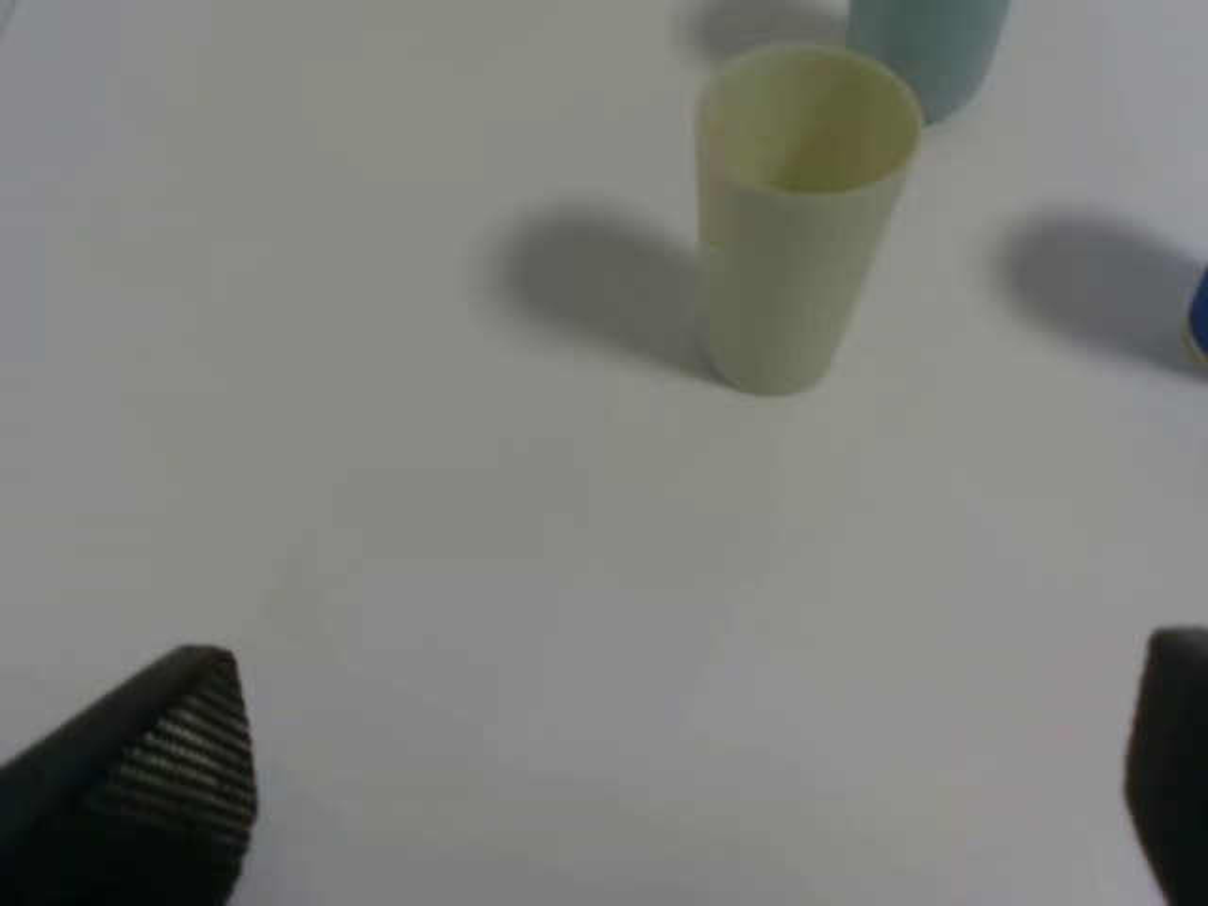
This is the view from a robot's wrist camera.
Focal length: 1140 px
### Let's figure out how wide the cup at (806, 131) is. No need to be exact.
52 millimeters wide.

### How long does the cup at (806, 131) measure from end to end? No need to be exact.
I'd guess 103 millimeters.

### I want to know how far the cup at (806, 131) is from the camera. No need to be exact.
Roughly 329 millimeters from the viewpoint.

